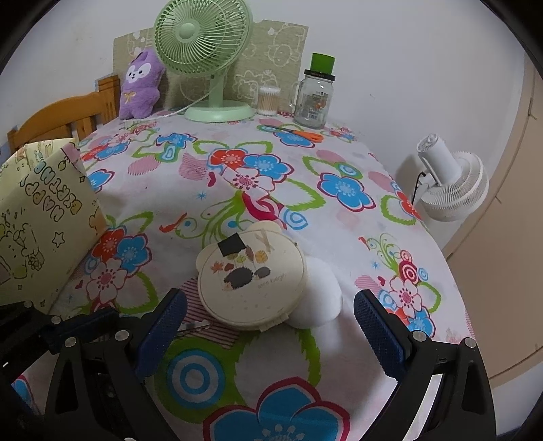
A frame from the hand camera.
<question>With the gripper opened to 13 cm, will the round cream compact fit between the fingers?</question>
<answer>yes</answer>
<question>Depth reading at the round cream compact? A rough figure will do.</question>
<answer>12 cm</answer>
